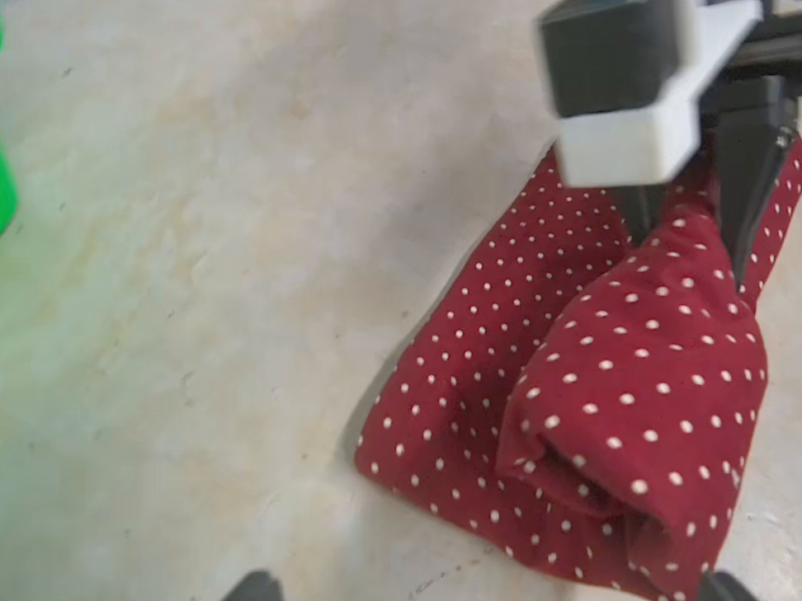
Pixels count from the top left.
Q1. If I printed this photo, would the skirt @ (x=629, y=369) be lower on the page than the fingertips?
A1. No.

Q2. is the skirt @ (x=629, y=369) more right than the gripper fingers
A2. Yes.

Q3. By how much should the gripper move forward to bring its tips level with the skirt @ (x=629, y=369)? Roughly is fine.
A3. 0.07 meters.

